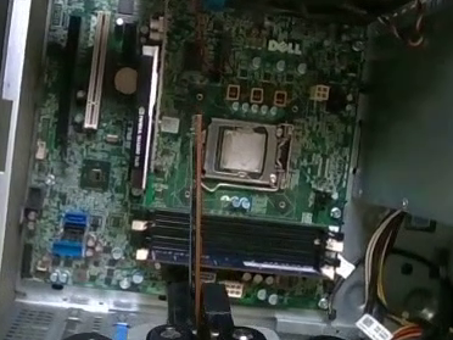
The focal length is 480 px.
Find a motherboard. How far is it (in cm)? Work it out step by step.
Pixel: (284, 184)
Endpoints: (37, 123), (351, 155)
Apparent size = sqrt((351 - 37)^2 + (155 - 123)^2) = 316 px
Physical size: about 24.5 cm
Distance from the camera = focal length * physical size / apparent size = 480 * 24.5 / 316 = 37.2 cm
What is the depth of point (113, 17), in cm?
36.4
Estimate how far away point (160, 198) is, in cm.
37.2
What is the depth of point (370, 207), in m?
0.391
